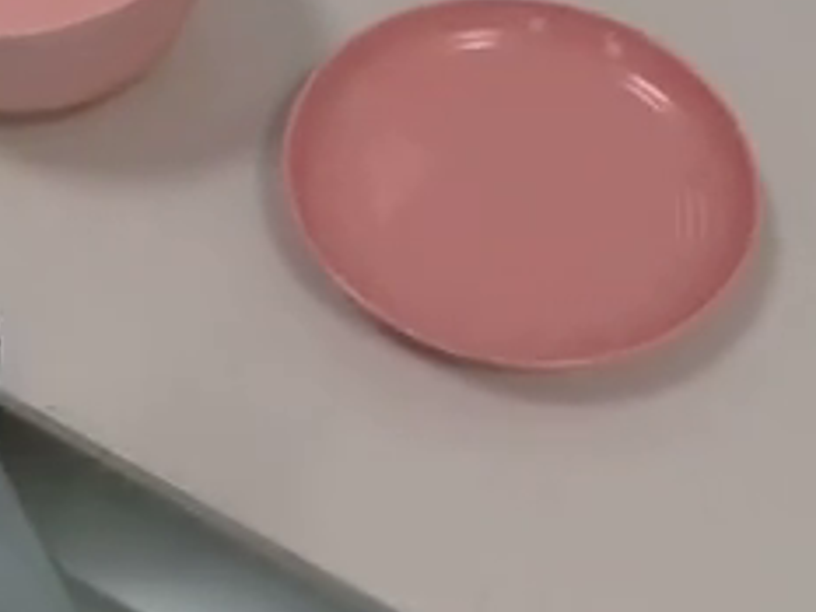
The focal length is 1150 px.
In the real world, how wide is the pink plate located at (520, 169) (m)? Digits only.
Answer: 0.166
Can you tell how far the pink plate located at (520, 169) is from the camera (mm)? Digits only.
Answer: 431
